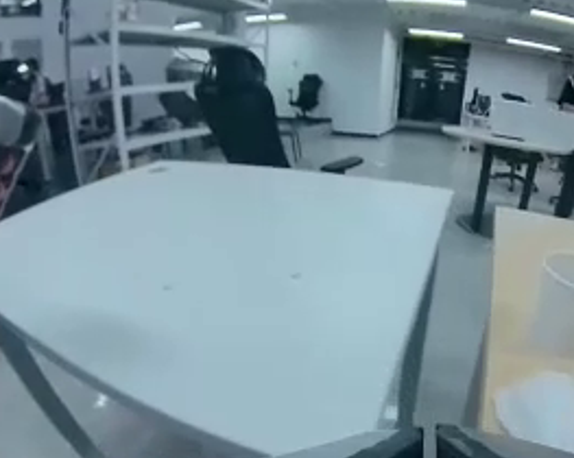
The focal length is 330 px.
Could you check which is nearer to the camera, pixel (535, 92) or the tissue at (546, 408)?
The tissue at (546, 408).

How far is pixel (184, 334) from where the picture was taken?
28.6 cm.

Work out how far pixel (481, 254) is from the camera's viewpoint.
191.7 cm.

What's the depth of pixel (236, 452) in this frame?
18.4 cm.

